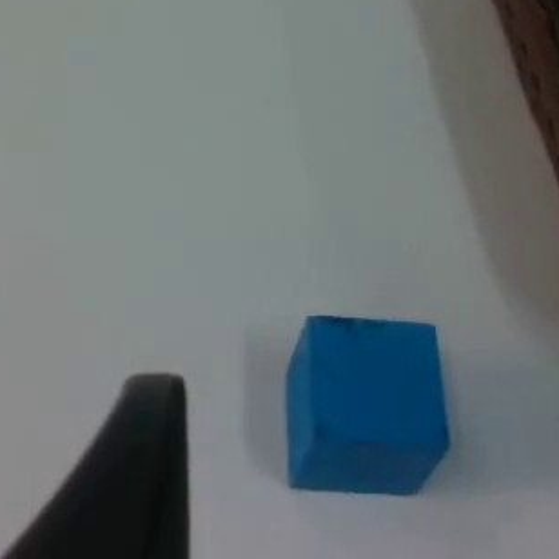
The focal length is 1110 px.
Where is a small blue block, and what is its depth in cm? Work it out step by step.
Location: (363, 382)
Edge pixels: (368, 320), (368, 492)
Span in pixels = 492 − 320 = 172 px
Real span ≈ 6.6 cm
Depth = focal length × real span / span in pixels = 1110 × 6.6 / 172 = 42.6 cm
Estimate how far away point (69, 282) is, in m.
0.471
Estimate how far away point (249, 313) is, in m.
0.473
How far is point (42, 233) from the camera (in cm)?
48.5
